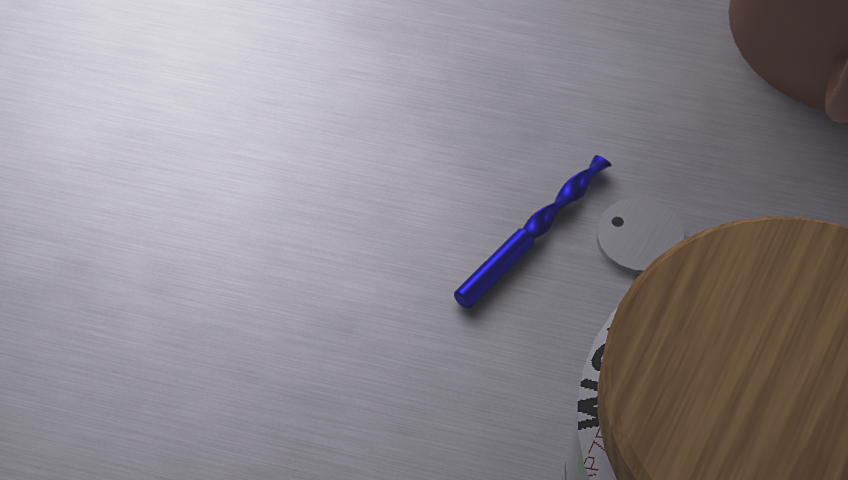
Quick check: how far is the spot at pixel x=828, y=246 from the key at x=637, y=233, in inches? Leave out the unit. 5.9
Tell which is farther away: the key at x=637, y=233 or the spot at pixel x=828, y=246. key at x=637, y=233
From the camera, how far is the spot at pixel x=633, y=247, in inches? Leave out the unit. 16.6
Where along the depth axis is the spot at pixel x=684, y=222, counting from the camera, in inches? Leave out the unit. 16.9
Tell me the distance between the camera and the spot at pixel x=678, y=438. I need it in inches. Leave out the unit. 10.0
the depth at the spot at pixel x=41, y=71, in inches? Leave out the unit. 18.4
